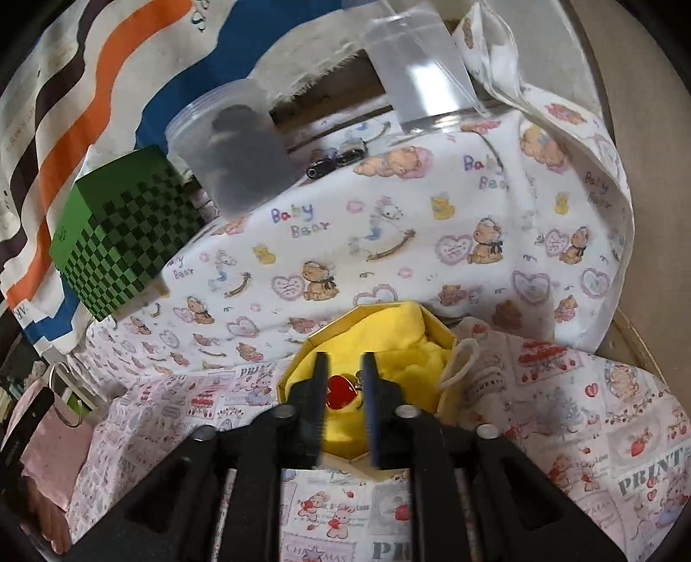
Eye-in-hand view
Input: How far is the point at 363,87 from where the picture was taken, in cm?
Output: 23.1 centimetres
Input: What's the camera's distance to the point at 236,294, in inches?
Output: 8.8 inches
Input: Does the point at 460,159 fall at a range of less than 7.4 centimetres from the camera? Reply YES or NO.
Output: NO
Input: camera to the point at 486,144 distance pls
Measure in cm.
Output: 13.0 centimetres
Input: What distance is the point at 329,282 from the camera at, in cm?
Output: 20.8 centimetres
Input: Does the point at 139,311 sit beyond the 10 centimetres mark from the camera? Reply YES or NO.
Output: YES
